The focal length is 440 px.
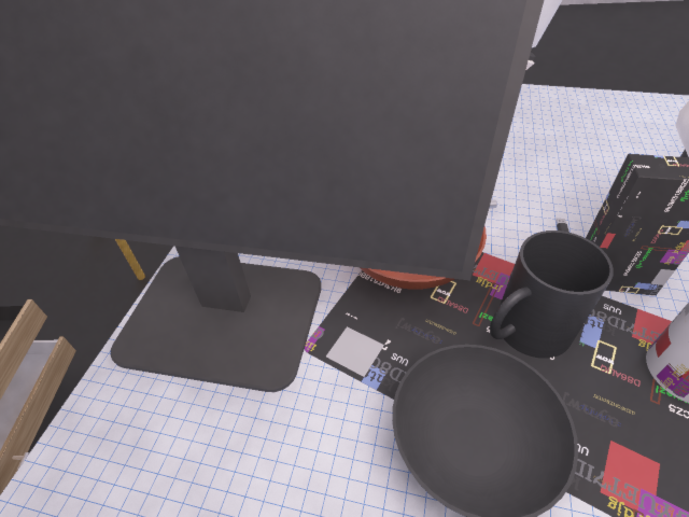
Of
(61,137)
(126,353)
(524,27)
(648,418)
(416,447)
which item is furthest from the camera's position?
(126,353)

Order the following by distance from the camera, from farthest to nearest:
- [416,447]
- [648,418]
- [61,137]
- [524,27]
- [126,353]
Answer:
1. [126,353]
2. [648,418]
3. [416,447]
4. [61,137]
5. [524,27]

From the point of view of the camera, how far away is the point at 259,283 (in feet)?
1.851

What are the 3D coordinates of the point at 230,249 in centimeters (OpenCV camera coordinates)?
(-11.2, -0.9, 43.7)

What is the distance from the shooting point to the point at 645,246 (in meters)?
0.488

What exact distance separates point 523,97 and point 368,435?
0.752 m

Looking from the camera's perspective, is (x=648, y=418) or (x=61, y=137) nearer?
(x=61, y=137)

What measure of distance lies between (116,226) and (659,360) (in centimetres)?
56.7

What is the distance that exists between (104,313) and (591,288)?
1.561m

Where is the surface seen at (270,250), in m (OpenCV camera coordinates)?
(-0.071, -0.008, 0.427)

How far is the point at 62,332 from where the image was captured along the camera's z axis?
1510mm

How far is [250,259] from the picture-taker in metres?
0.609

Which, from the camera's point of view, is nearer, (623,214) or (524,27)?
(524,27)

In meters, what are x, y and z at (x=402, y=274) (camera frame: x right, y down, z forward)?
(0.075, 0.020, 0.574)

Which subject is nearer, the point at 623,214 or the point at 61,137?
the point at 61,137

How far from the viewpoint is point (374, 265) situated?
1.361 ft

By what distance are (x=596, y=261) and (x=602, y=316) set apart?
0.110m

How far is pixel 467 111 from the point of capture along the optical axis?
28.9cm

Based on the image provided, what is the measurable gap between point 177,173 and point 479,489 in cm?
38.4

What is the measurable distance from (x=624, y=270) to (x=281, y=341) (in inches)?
16.11

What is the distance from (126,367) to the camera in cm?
49.4

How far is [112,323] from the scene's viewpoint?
152.7 centimetres

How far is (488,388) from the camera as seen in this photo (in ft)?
1.484
